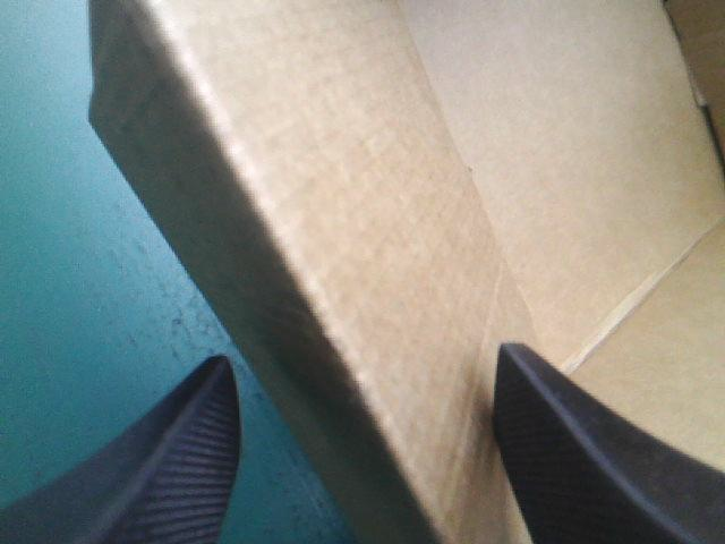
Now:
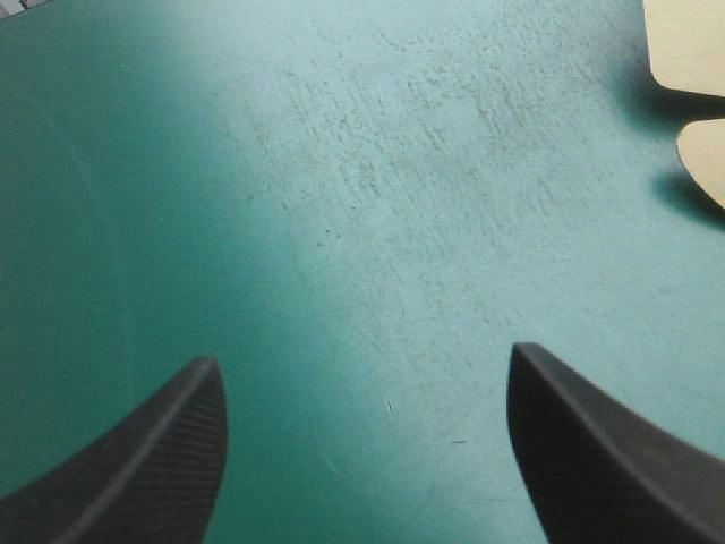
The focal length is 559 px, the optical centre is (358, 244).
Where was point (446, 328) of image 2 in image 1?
out of view
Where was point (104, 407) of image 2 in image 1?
out of view
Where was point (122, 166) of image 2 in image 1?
out of view
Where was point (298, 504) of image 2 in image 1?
out of view
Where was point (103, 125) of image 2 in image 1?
out of view
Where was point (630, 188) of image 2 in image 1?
hidden
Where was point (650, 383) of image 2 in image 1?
out of view
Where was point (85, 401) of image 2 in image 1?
out of view
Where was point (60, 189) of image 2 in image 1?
out of view
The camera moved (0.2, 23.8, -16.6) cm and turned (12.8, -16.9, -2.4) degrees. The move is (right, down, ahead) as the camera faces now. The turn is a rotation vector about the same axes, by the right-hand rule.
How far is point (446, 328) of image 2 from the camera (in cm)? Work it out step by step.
Same point in image 1: out of view, so can't triangulate
Depth by eye ~ 41.0 cm
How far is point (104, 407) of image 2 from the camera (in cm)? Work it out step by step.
Same point in image 1: out of view, so can't triangulate
Depth by eye ~ 41.5 cm
